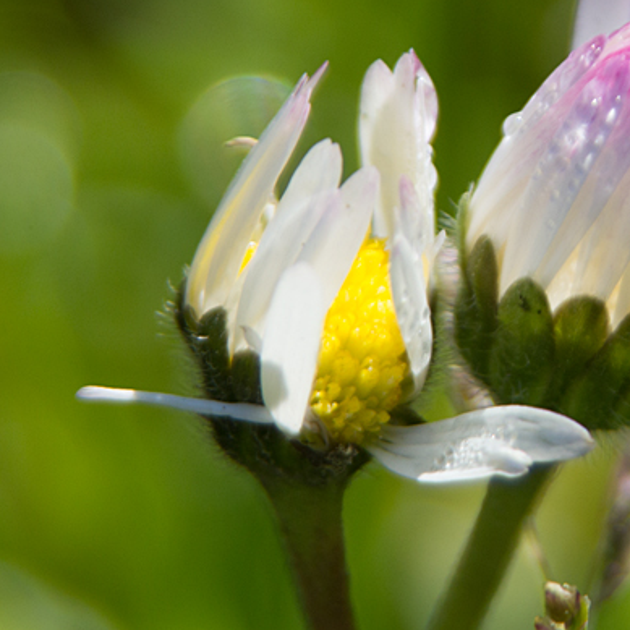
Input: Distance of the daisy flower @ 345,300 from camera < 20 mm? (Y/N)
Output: N
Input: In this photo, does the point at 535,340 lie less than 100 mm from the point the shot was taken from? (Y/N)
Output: Y
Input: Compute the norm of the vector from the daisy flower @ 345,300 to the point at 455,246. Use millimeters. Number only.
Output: 4
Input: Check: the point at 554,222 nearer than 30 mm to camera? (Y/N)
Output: N
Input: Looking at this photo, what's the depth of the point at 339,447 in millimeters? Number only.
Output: 52
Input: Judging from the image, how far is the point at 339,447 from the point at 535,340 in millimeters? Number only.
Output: 7
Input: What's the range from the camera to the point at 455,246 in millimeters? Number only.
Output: 53
